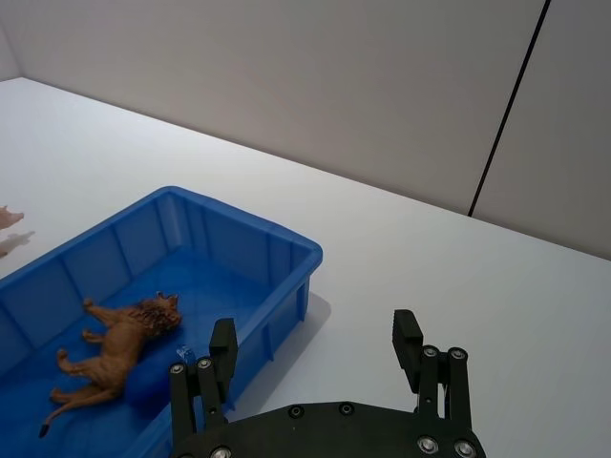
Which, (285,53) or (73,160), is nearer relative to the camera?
(285,53)

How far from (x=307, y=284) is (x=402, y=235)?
0.17m

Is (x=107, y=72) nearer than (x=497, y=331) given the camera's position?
No

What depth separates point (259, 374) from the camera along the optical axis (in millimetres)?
289

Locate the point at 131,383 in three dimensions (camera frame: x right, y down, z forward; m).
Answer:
(-0.116, 0.103, 0.250)

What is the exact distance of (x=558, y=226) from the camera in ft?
1.35

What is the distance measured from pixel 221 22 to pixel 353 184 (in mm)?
283

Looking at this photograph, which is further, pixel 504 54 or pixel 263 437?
pixel 504 54

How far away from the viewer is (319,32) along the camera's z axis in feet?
1.46

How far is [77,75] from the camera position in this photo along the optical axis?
70.5 centimetres

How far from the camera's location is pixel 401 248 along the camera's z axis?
0.41m

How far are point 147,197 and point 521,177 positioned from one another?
0.39m

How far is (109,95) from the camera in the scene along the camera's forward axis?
69.2cm

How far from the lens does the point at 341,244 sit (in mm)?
413

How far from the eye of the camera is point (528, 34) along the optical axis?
0.34 meters

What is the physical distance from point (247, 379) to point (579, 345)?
27.7cm

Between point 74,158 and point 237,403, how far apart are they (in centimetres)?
45.4

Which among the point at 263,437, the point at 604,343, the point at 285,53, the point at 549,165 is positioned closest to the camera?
the point at 263,437

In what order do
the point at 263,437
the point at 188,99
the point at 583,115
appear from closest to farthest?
1. the point at 263,437
2. the point at 583,115
3. the point at 188,99

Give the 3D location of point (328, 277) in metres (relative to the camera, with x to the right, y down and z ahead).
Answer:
(0.025, 0.047, 0.374)

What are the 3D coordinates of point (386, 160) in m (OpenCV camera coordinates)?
(0.106, -0.088, 0.483)

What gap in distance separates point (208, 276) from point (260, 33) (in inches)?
12.85

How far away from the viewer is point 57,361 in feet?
0.85
